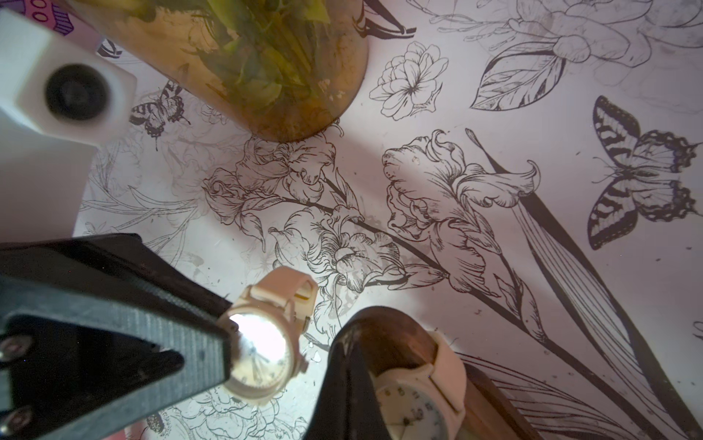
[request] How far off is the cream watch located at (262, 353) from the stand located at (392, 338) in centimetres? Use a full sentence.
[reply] The 3D distance between the stand located at (392, 338) and the cream watch located at (262, 353) comes to 5.0cm.
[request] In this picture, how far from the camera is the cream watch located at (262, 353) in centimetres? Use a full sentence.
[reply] The cream watch located at (262, 353) is at a depth of 8.5cm.
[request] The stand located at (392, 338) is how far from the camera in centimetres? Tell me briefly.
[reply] The depth of the stand located at (392, 338) is 10.0cm.
